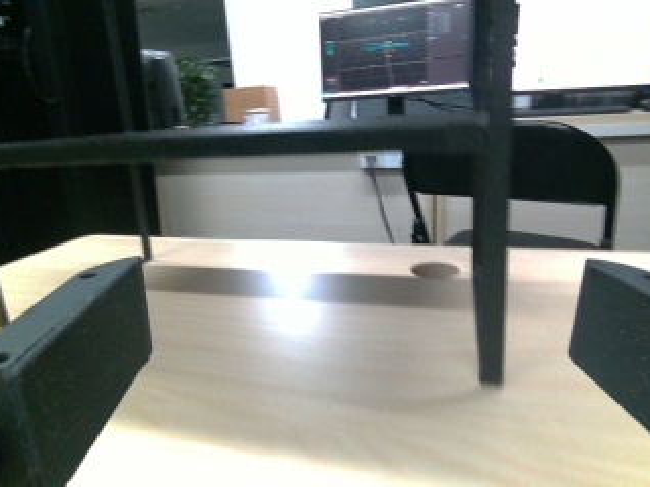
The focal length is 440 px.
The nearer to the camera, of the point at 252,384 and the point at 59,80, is the point at 252,384.
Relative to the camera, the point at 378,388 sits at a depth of 275 millimeters.
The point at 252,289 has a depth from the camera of 458 millimeters.
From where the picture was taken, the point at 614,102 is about 1590 millimeters away.
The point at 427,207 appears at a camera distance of 1595 millimeters.
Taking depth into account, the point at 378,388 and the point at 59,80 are 1685 millimeters apart.
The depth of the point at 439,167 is 1011 millimeters.
